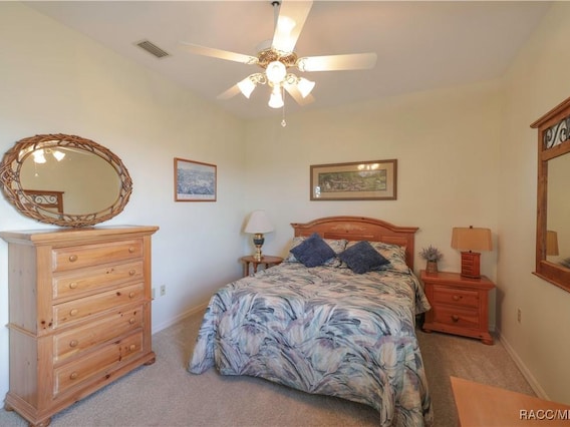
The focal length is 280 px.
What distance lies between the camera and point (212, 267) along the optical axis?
12.9 ft

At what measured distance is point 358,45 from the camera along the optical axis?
246cm

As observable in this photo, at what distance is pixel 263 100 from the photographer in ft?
12.4

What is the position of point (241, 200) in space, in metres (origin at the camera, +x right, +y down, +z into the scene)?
(-0.72, -0.21, 4.58)

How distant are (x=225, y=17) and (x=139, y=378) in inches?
114

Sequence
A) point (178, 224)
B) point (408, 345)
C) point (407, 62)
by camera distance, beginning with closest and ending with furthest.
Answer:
point (408, 345), point (407, 62), point (178, 224)

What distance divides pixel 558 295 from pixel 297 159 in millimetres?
3173

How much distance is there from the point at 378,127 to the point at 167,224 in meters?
2.95

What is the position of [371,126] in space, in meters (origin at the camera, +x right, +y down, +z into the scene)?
(1.15, -1.16, 3.83)

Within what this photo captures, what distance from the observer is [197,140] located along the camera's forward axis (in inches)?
142

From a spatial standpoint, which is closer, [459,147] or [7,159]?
[7,159]

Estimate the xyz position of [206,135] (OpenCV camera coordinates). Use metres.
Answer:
(-1.07, -1.05, 3.77)

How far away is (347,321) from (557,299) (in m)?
1.38

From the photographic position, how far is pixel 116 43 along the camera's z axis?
244 centimetres

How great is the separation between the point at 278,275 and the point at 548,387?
2.14 meters

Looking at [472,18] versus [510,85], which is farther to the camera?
[510,85]

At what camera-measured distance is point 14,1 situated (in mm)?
1905

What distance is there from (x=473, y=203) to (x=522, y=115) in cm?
106

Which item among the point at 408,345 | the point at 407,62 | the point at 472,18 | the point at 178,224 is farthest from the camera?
the point at 178,224

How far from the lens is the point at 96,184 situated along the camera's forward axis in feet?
7.88

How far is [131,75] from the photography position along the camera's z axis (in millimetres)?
2744

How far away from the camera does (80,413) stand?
5.98 feet

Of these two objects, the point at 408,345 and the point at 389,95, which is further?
the point at 389,95
